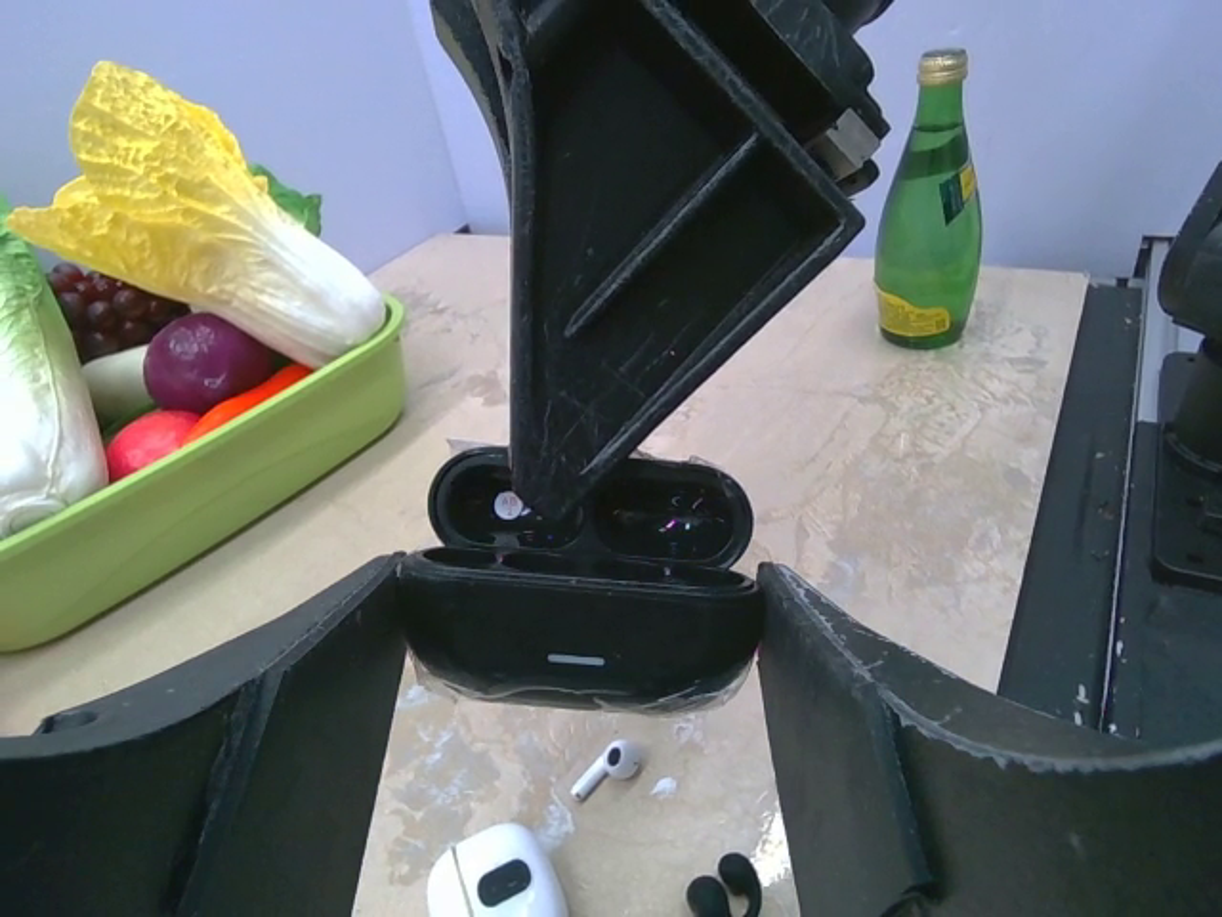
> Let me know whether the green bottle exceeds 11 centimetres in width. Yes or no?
No
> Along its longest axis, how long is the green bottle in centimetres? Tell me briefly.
Approximately 18.7 centimetres.
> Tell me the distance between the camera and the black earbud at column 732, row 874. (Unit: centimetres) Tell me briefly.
About 26.3 centimetres.
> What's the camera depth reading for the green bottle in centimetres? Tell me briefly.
Somewhere near 48.8 centimetres.
